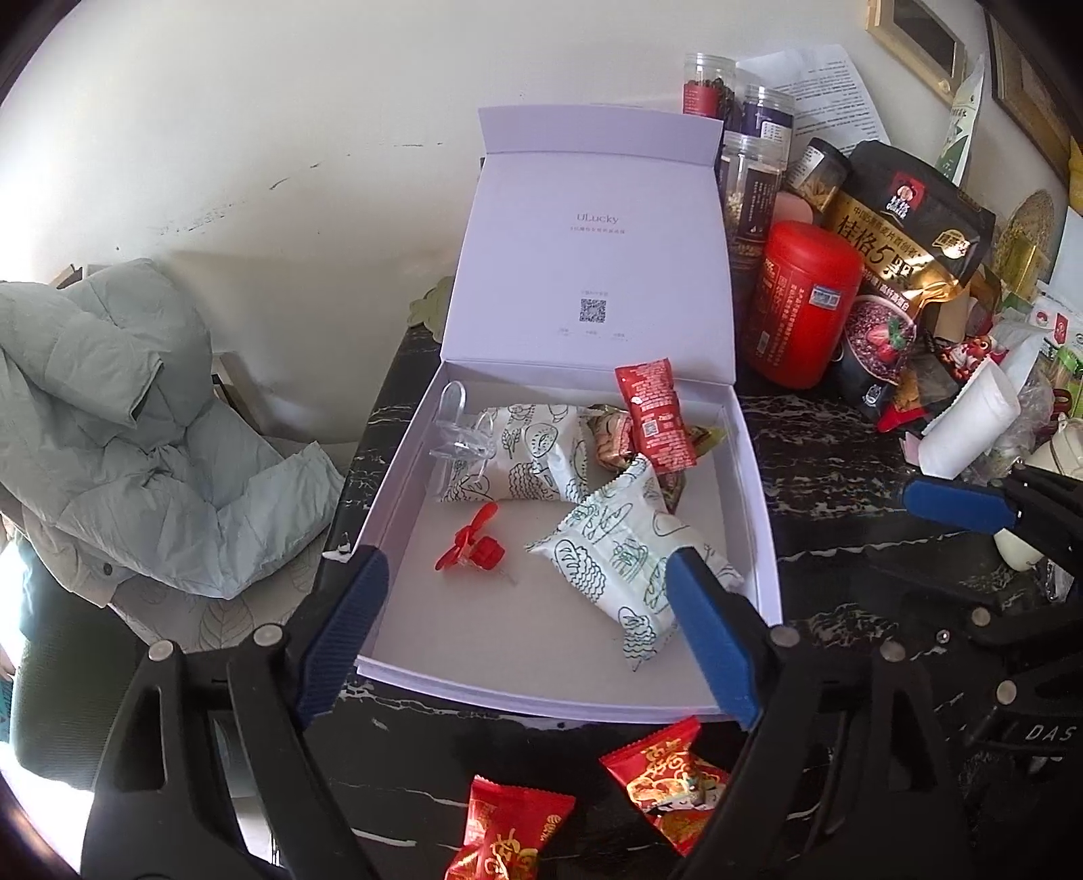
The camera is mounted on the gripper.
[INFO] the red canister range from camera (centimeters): 27.9
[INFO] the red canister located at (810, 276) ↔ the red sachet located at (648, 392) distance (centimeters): 19.9
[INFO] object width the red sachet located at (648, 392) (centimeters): 3.2
